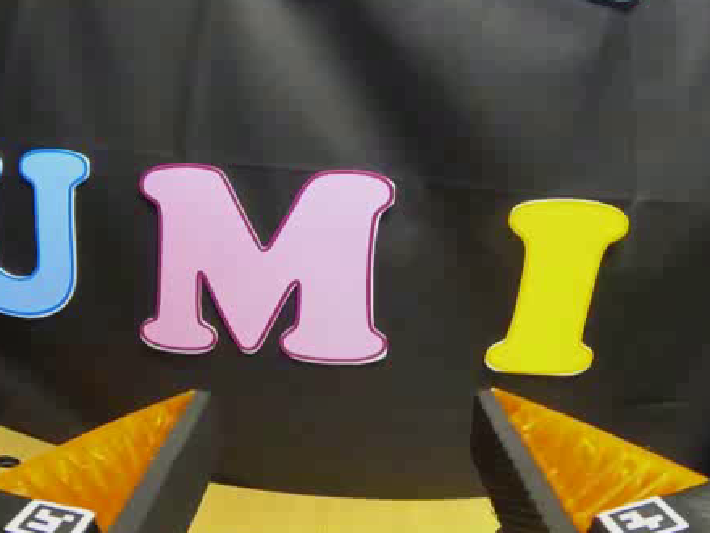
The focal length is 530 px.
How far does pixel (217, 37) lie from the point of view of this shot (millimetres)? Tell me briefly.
The camera sees pixel (217, 37) at a depth of 661 millimetres.
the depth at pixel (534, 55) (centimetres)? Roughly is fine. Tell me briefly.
Looking through the camera, pixel (534, 55) is about 66 centimetres away.
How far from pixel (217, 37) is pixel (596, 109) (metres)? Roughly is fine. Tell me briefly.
Going straight from pixel (596, 109) to pixel (217, 37) covers 0.58 metres.
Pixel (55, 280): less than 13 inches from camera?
Nope
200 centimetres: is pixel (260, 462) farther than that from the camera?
Nope
